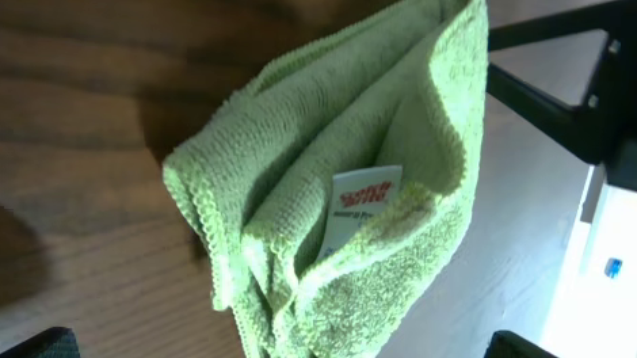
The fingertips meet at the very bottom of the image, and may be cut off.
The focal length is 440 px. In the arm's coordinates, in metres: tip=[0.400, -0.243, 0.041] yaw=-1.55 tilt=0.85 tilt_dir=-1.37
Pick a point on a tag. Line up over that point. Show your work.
Tag: at (365, 187)
Spot straight below the gripper: (143, 275)
Offset right in the image ≈ 0.041 m
Offset up in the image ≈ 0.027 m
Image right, in the arm's axes = (cos(yaw), sin(yaw)) = (cos(-1.55), sin(-1.55)) = (0.021, -1.000)
Image up, in the arm's axes = (-sin(yaw), cos(yaw)) = (1.000, 0.021)
Move = offset right × image right + offset up × image up = 0.041 × (0.021, -1.000) + 0.027 × (1.000, 0.021) = (0.028, -0.040) m
Goal = tip + move = (0.400, -0.243) + (0.028, -0.040) = (0.428, -0.283) m
Distance to move = √(0.028² + (-0.040)²) = 0.049 m
Already lined up (within 0.02 m)? 0.049 ≥ 0.02, so no
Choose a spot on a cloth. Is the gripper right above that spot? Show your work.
Cloth: at (365, 101)
Spot straight below the gripper: (143, 275)
Offset right in the image ≈ 0.055 m
Offset up in the image ≈ 0.048 m
Image right, in the arm's axes = (cos(yaw), sin(yaw)) = (cos(-1.55), sin(-1.55)) = (0.021, -1.000)
Image up, in the arm's axes = (-sin(yaw), cos(yaw)) = (1.000, 0.021)
Move = offset right × image right + offset up × image up = 0.055 × (0.021, -1.000) + 0.048 × (1.000, 0.021) = (0.049, -0.054) m
Goal = tip + move = (0.400, -0.243) + (0.049, -0.054) = (0.449, -0.297) m
Distance to move = √(0.049² + (-0.054)²) = 0.073 m
Lined up (within 0.02 m)? 0.073 ≥ 0.02, so no
